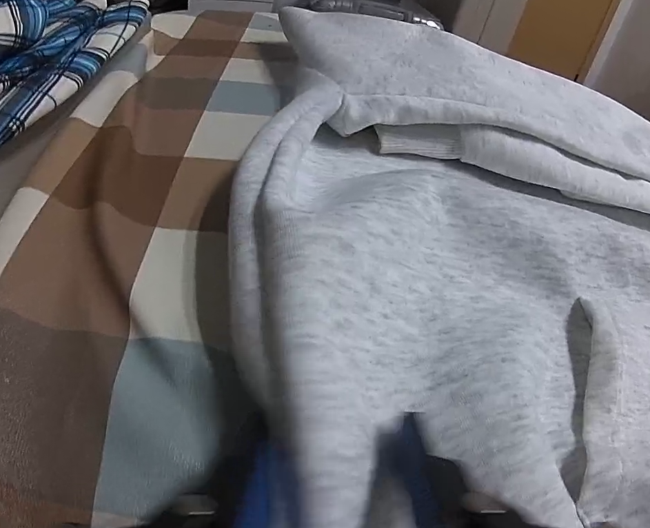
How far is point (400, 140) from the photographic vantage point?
243 millimetres

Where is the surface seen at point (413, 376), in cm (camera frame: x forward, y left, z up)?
(12.1, -2.6, -3.3)

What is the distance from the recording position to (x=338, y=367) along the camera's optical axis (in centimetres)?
10.8

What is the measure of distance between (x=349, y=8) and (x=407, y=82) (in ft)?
3.929

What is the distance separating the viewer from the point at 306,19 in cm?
30.0

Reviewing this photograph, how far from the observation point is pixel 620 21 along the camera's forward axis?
5.257ft

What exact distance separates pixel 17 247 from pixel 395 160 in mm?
204

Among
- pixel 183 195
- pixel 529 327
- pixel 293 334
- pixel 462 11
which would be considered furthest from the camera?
pixel 462 11

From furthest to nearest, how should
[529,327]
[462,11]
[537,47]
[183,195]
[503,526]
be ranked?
[537,47] > [462,11] > [183,195] > [529,327] > [503,526]

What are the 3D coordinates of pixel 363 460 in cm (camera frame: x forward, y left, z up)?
(9.6, -0.9, -4.8)

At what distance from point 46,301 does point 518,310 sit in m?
0.182

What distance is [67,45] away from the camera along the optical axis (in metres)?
0.191

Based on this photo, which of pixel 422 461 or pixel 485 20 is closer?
pixel 422 461

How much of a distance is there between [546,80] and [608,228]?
193 mm

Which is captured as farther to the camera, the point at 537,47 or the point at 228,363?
the point at 537,47

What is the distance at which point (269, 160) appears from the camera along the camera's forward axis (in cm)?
16.3

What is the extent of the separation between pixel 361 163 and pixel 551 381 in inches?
5.91

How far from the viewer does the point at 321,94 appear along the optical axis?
221 millimetres

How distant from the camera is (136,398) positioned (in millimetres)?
110

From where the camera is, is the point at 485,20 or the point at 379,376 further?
the point at 485,20

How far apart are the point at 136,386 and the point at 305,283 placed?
0.194 feet

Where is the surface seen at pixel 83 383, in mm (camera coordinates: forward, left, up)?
(111, 75, -34)

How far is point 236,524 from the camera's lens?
7.0 cm
